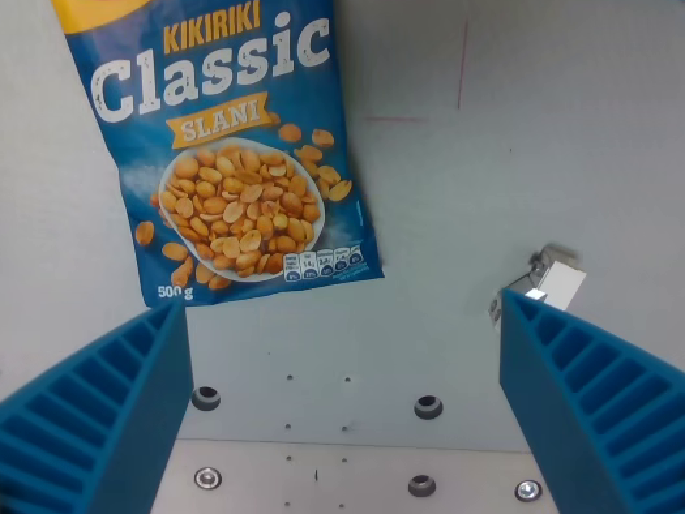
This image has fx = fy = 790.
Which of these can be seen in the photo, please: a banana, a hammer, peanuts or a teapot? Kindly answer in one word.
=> Peanuts
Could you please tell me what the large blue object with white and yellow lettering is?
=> It is a bag of salted peanuts.
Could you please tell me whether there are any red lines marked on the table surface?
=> Yes, there are.
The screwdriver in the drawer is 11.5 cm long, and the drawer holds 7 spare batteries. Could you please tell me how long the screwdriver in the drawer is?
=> 11.5 cm
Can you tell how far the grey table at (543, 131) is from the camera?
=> 16.8 inches
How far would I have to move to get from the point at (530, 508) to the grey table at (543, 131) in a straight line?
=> 9.8 inches
